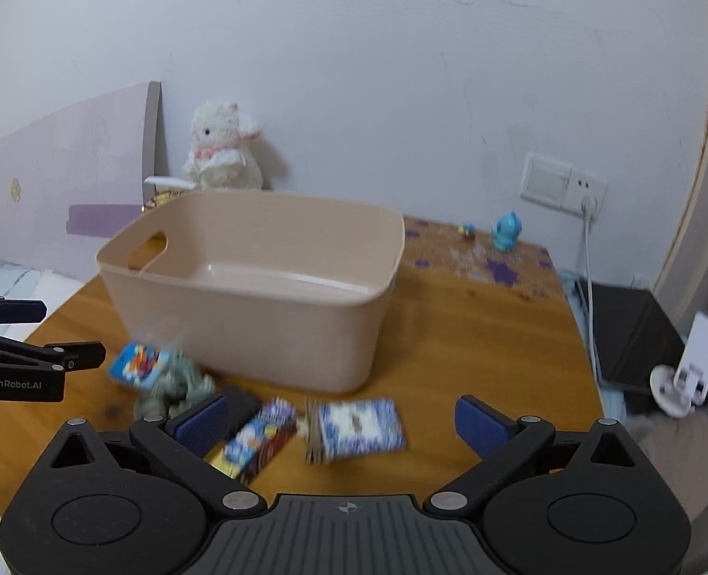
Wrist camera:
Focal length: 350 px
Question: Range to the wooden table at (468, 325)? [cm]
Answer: 41.5 centimetres

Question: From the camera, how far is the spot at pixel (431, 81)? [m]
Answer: 0.537 metres

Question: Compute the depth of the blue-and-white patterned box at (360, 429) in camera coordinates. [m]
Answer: 0.263 metres

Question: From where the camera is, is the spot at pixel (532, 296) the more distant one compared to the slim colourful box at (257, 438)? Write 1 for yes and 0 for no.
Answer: 1

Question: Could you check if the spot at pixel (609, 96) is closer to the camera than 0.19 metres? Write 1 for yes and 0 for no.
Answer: 0

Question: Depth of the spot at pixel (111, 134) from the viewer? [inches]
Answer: 25.7 inches

